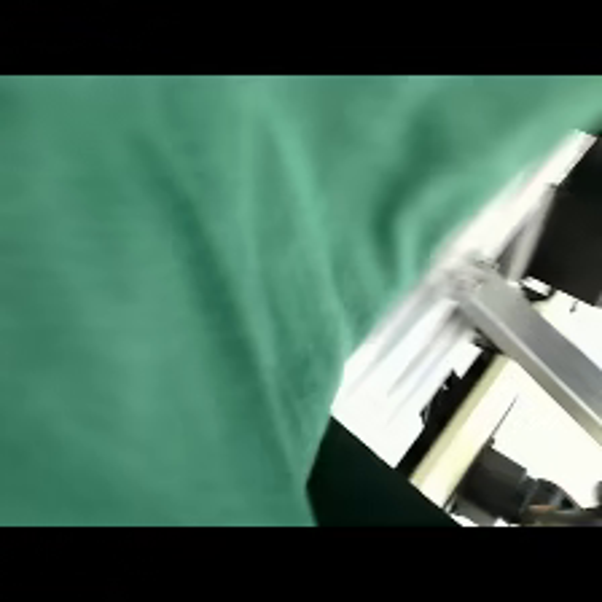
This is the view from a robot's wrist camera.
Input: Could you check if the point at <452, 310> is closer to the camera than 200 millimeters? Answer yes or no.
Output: no
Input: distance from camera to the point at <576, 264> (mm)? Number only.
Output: 525
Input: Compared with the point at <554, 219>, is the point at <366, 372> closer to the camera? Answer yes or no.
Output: yes
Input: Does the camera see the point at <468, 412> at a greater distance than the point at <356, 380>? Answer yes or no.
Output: yes
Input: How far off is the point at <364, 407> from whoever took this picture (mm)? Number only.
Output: 425
